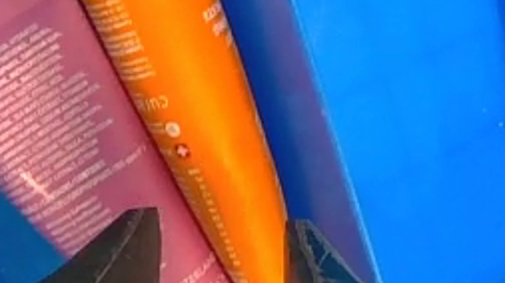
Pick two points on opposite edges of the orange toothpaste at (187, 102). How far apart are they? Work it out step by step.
Real span ≈ 2.5 cm
Opposite edges: (145, 120), (244, 78)
Span in the image = √((244 - 145)² + (120 - 78)²) = 108 px
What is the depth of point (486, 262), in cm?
26.1
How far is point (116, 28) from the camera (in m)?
0.171
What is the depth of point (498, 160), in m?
0.250
